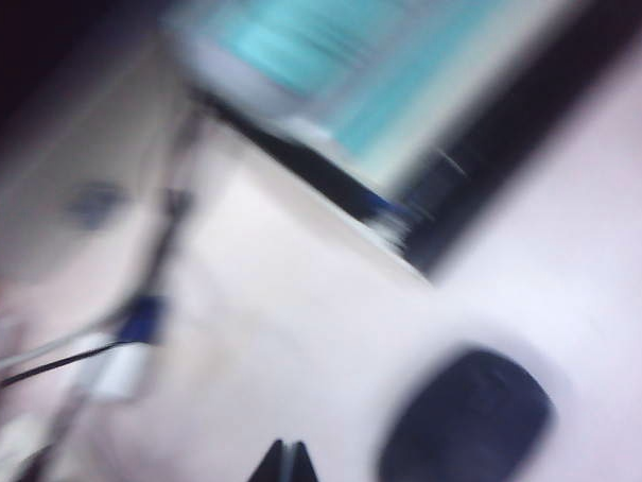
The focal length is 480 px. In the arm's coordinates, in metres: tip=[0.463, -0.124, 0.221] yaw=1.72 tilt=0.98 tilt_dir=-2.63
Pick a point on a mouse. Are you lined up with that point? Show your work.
Mouse: pixel (466, 431)
Spot straight below the gripper: (469, 455)
Gap right in the image ≈ -0.001 m
Gap up in the image ≈ 0.010 m
Image right, in the arm's axes = (cos(yaw), sin(yaw)) = (cos(1.72), sin(1.72)) = (-0.149, 0.989)
Image up, in the arm's axes = (-sin(yaw), cos(yaw)) = (-0.989, -0.149)
Move = gap right * image right + gap up * image up = -0.001 * (-0.149, 0.989) + 0.010 * (-0.989, -0.149) = (-0.010, -0.002) m
Target = tip + move = (0.463, -0.124) + (-0.010, -0.002) = (0.453, -0.126) m
Length of the move = sqrt((-0.010)^2 + (-0.002)^2) = 0.010 m
Lined up (within 0.02 m)? 0.010 < 0.02, so yes
